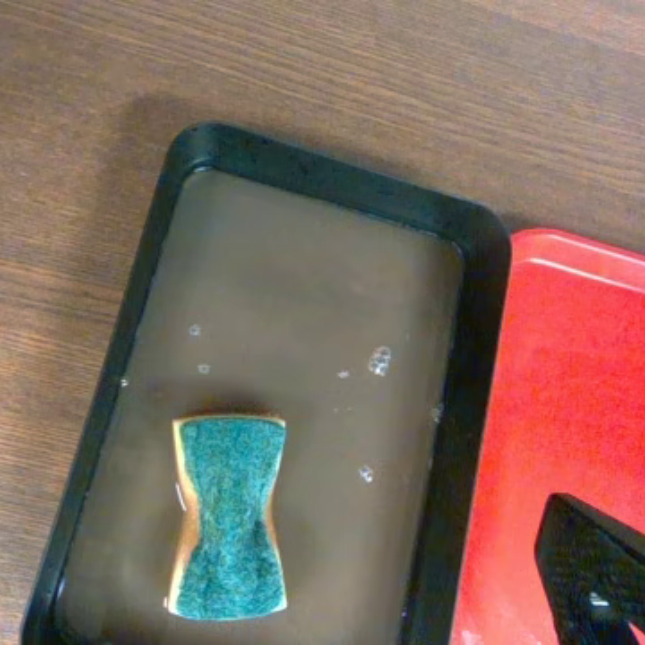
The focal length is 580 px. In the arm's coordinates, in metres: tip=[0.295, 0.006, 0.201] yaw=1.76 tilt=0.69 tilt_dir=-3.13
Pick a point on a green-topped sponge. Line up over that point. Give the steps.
Green-topped sponge: pixel (228, 588)
Where the gripper would land: (198, 480)
Gap right in the picture: about 0.015 m
Gap up in the picture: about -0.048 m
Picture right, in the arm's axes = (cos(yaw), sin(yaw)) = (cos(1.76), sin(1.76)) = (-0.188, 0.982)
Picture up, in the arm's axes = (-sin(yaw), cos(yaw)) = (-0.982, -0.188)
Move = gap right * picture right + gap up * picture up = 0.015 * (-0.188, 0.982) + (-0.048) * (-0.982, -0.188) = (0.044, 0.024) m
New position = tip + move = (0.295, 0.006) + (0.044, 0.024) = (0.339, 0.030) m
Length of the move = sqrt(0.044^2 + 0.024^2) = 0.050 m
Already lined up (within 0.02 m)? 0.050 >= 0.02, so no
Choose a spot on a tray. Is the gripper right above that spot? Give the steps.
Tray: pixel (323, 276)
Where the gripper would land: (198, 480)
Gap right in the picture: about 0.068 m
Gap up in the picture: about 0.110 m
Picture right, in the arm's axes = (cos(yaw), sin(yaw)) = (cos(1.76), sin(1.76)) = (-0.188, 0.982)
Picture up, in the arm's axes = (-sin(yaw), cos(yaw)) = (-0.982, -0.188)
Move = gap right * picture right + gap up * picture up = 0.068 * (-0.188, 0.982) + 0.110 * (-0.982, -0.188) = (-0.121, 0.046) m
New position = tip + move = (0.295, 0.006) + (-0.121, 0.046) = (0.174, 0.052) m
Length of the move = sqrt((-0.121)^2 + 0.046^2) = 0.129 m
Lined up (within 0.02 m)? 0.129 >= 0.02, so no
